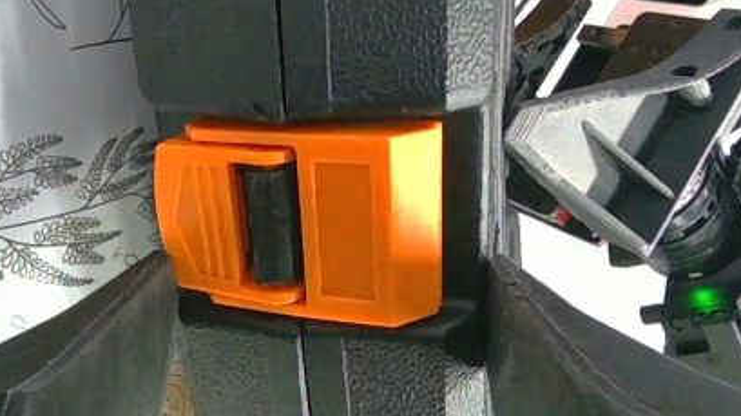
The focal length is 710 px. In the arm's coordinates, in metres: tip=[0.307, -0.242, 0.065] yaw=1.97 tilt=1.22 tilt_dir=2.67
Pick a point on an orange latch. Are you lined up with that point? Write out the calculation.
Orange latch: pixel (366, 178)
Where the gripper would land if lowered straight down: (328, 266)
Offset right in the image ≈ -0.017 m (measured parallel to the ground, though from here the point appears right of the landing spot)
Offset up in the image ≈ 0.024 m
Image right, in the arm's axes = (cos(yaw), sin(yaw)) = (cos(1.97), sin(1.97)) = (-0.389, 0.921)
Image up, in the arm's axes = (-sin(yaw), cos(yaw)) = (-0.921, -0.389)
Move = offset right · image right + offset up · image up = -0.017 · (-0.389, 0.921) + 0.024 · (-0.921, -0.389) = (-0.015, -0.025) m
New position = tip + move = (0.307, -0.242) + (-0.015, -0.025) = (0.292, -0.267) m
Length of the move = √((-0.015)² + (-0.025)²) = 0.029 m
Lined up (within 0.02 m)? 0.029 ≥ 0.02, so no
